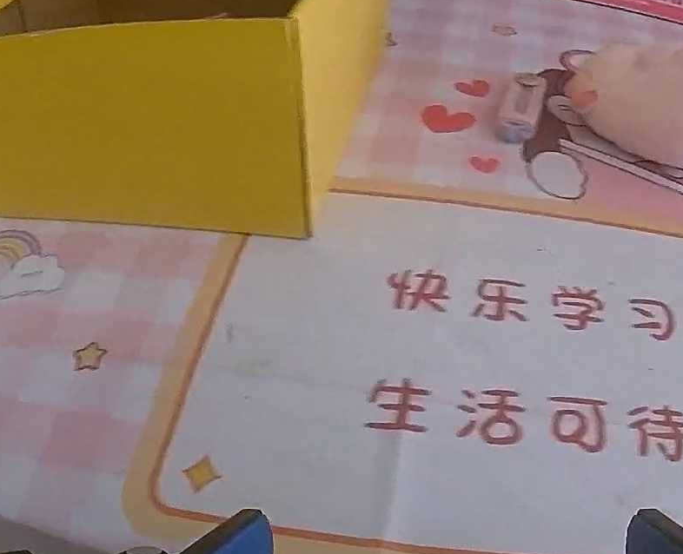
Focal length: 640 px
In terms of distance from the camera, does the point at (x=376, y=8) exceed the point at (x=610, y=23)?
No
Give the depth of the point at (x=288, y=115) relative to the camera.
About 0.275m
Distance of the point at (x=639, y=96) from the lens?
About 0.340m
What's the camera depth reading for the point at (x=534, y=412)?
About 0.252m
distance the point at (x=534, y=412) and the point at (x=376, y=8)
About 0.281m
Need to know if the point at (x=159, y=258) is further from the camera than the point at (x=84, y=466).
Yes
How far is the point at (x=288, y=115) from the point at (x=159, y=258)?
About 0.104m
